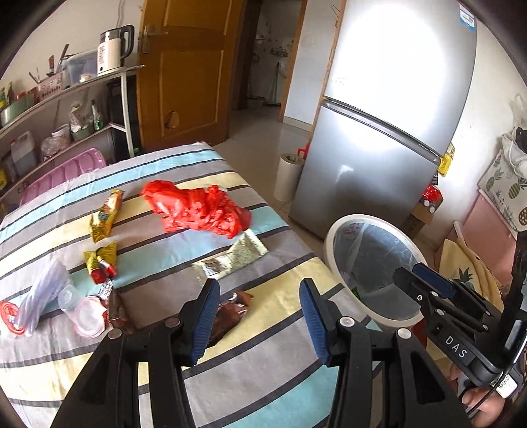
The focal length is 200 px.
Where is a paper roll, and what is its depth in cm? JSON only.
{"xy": [286, 177], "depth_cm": 102.7}
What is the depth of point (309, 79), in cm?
184.0
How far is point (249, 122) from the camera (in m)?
2.16
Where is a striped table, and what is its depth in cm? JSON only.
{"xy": [270, 372], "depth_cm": 14.1}
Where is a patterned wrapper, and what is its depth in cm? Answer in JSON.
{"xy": [230, 259], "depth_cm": 19.9}
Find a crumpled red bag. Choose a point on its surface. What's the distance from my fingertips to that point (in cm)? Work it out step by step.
Where the fingertips would meet: at (260, 283), depth ≈ 13.1 cm
Crumpled red bag: at (197, 210), depth ≈ 19.7 cm
Forward = object depth - fingertip depth = 19.7 - 13.1 = 6.6 cm
Right of the fingertips ≈ -6.4 cm
Down from the fingertips ≈ -5.5 cm
Distance = √(forward² + right² + down²) = √(6.6² + (-6.4)² + (-5.5)²) = 10.7 cm
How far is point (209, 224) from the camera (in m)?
0.21
